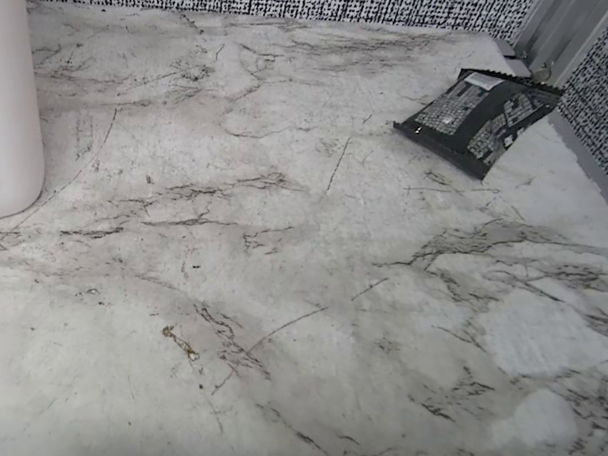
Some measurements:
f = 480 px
Question: Compute the depth of point (x=111, y=221) in camera coordinates.
Answer: 228 millimeters

Question: Quick check: how far is point (x=80, y=167) from point (x=329, y=254)?
Answer: 139 millimeters

Question: point (x=329, y=254) or point (x=64, y=46) nearer to camera
Answer: point (x=329, y=254)

Question: Where along the depth axis is point (x=445, y=111), counting from the camera?
Answer: 338 millimeters

Question: From the camera, how far is point (x=531, y=282)?
Answer: 276 millimeters

Question: Tell me how far into the scene point (x=139, y=194) sits, measured from the camera.
Answer: 246 millimeters

Question: Could you estimate how far point (x=80, y=167) is from the camera?
Answer: 248 millimeters

